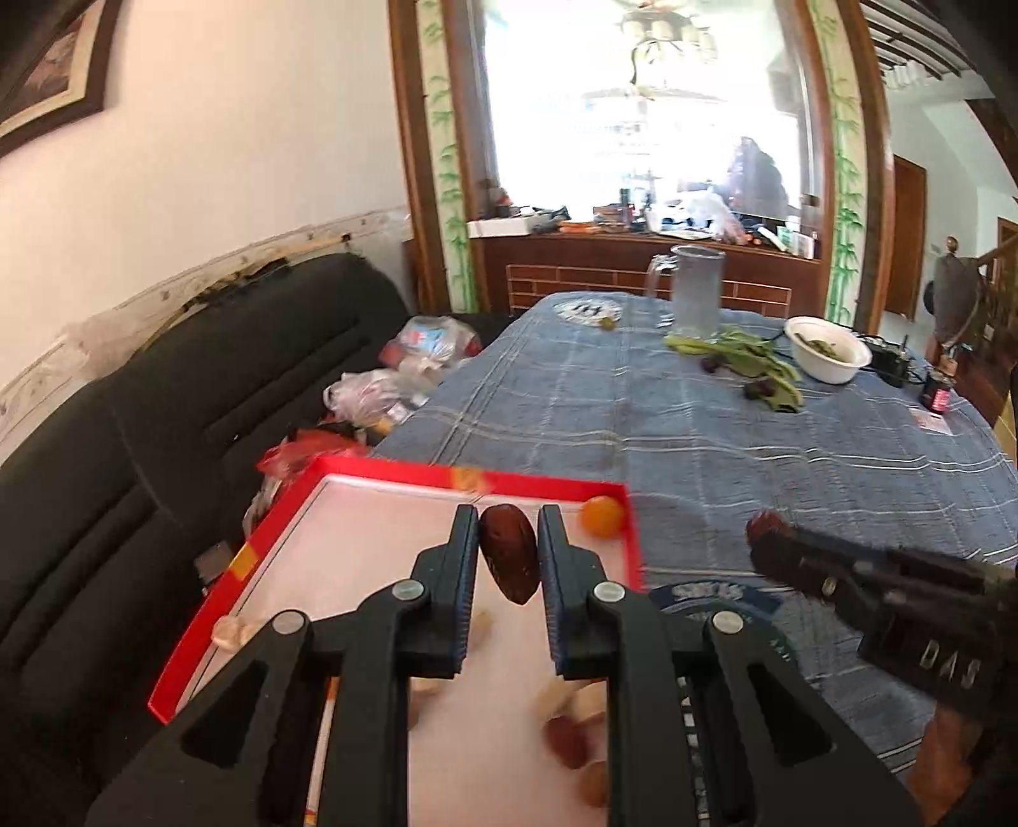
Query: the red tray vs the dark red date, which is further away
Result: the red tray
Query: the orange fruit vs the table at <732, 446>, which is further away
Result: the table
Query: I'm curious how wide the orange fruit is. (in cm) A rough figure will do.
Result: about 3 centimetres
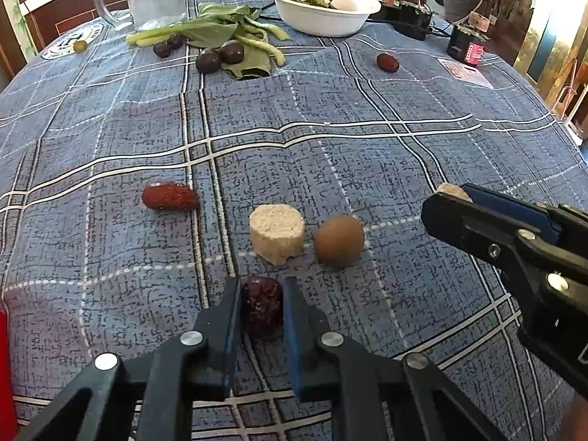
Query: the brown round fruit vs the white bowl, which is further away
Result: the white bowl
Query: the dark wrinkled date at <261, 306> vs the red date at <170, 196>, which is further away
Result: the red date
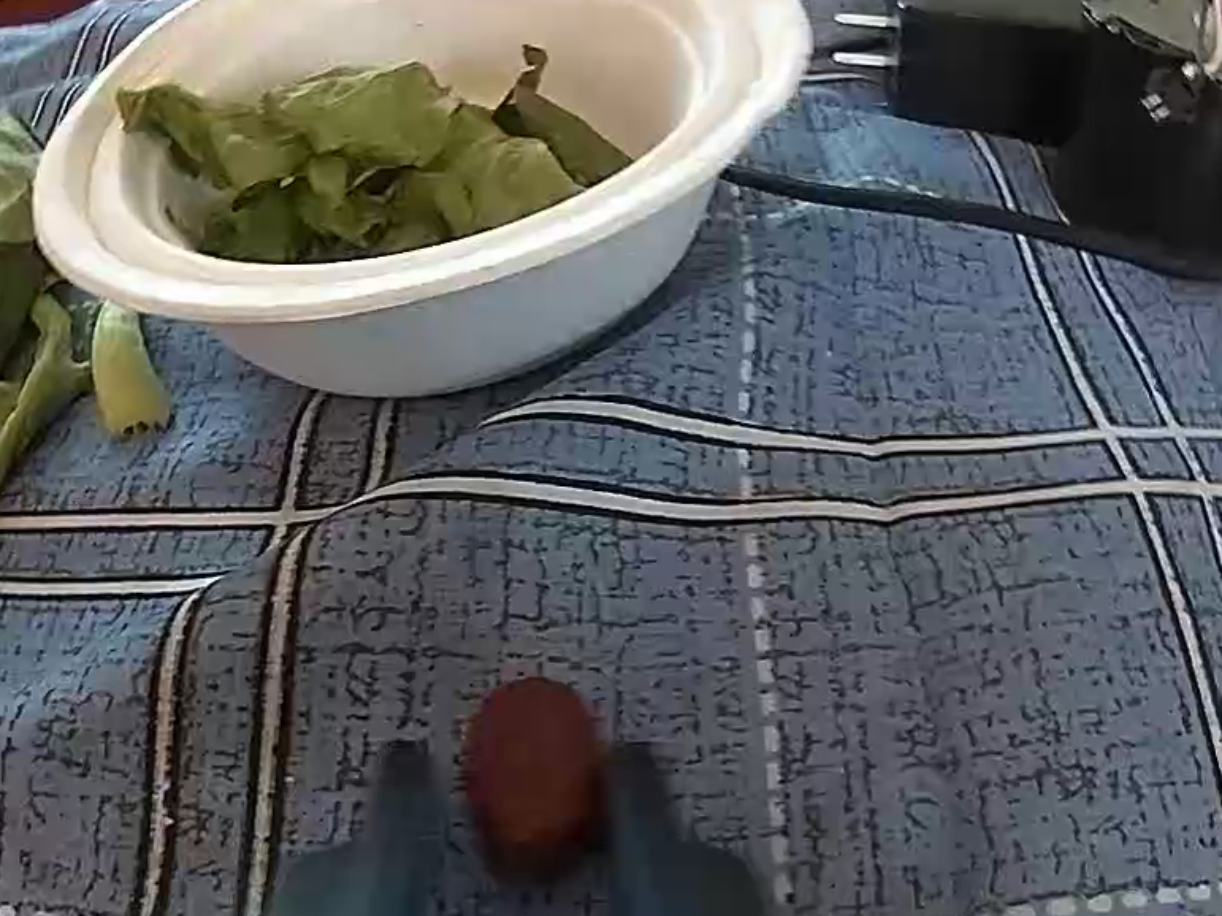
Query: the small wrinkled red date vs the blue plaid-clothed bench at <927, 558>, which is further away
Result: the blue plaid-clothed bench
